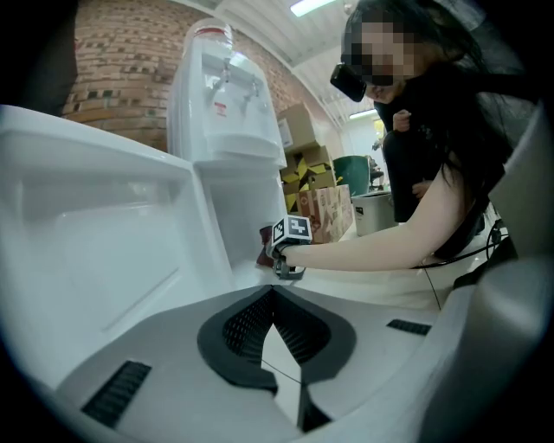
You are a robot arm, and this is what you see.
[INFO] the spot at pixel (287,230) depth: 11 inches
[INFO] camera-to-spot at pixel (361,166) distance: 50 inches
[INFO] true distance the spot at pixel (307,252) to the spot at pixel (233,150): 11 inches
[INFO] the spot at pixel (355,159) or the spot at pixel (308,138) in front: the spot at pixel (308,138)
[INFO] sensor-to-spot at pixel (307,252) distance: 11 inches
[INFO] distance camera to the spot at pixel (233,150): 10 inches
